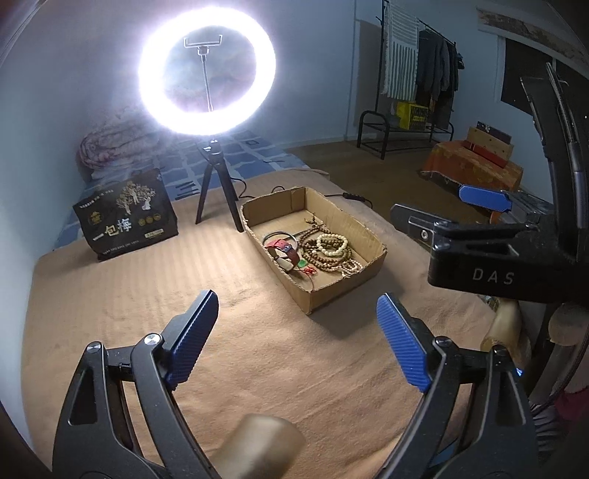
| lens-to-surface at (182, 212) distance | 549mm |
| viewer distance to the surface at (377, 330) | 308mm |
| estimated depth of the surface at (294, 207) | 537mm |
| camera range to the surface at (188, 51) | 279mm |
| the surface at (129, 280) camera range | 364mm |
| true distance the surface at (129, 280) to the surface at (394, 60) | 2215mm |
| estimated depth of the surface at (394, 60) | 1390mm |
